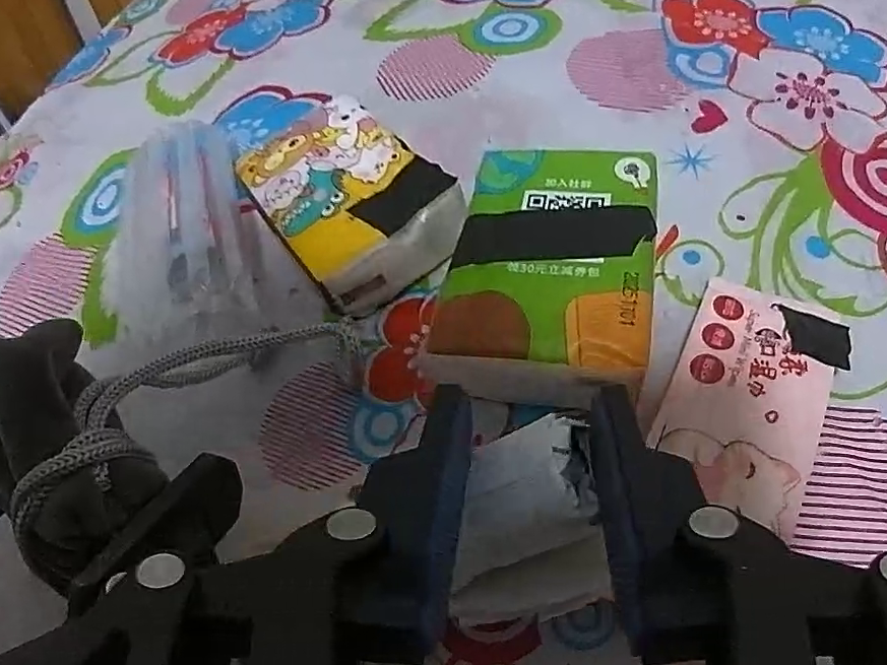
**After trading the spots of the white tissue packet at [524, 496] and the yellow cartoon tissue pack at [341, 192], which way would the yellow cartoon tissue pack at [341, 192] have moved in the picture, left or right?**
right

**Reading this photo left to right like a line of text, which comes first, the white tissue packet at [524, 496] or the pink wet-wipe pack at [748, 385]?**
the white tissue packet

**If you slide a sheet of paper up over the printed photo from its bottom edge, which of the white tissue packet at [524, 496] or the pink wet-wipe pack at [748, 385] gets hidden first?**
the white tissue packet

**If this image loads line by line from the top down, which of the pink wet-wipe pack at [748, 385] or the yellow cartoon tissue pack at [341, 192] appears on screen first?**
the yellow cartoon tissue pack

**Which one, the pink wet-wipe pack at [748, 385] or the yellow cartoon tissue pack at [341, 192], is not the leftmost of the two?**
the pink wet-wipe pack

